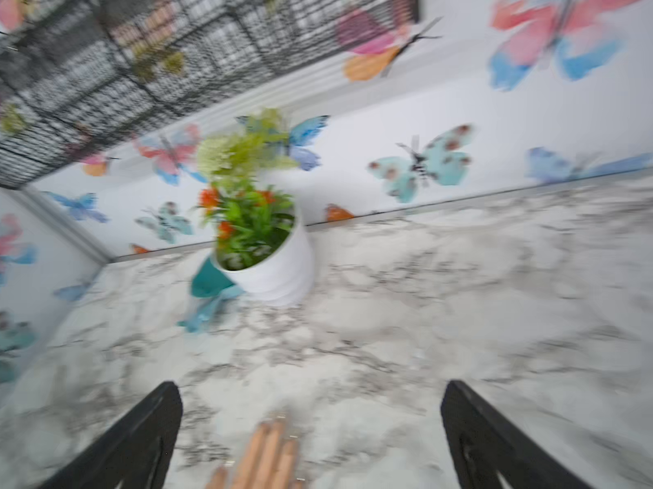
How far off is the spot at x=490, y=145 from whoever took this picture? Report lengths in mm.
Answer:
About 389 mm.
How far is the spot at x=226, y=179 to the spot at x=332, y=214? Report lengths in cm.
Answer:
Roughly 22.3 cm in a straight line.
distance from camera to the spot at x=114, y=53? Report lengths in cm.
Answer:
Its depth is about 34.2 cm.
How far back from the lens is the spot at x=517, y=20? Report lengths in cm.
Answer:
Maybe 30.2 cm.
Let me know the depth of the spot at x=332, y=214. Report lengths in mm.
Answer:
The spot at x=332, y=214 sits about 503 mm away.
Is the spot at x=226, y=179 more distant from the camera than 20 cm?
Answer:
yes
